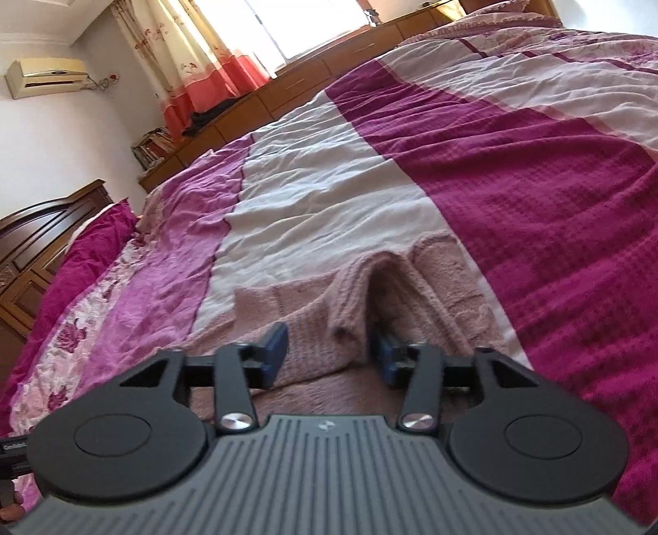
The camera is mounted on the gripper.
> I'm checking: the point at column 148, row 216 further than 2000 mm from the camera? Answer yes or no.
no
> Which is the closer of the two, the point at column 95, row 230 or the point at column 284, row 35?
the point at column 95, row 230
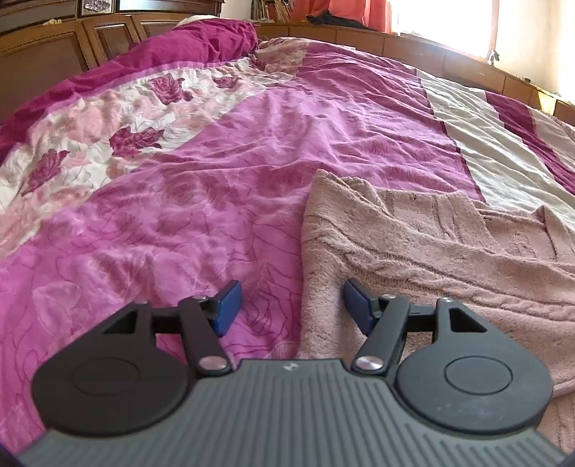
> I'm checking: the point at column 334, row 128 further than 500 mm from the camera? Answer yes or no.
no
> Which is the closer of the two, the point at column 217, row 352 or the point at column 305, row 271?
the point at column 217, row 352
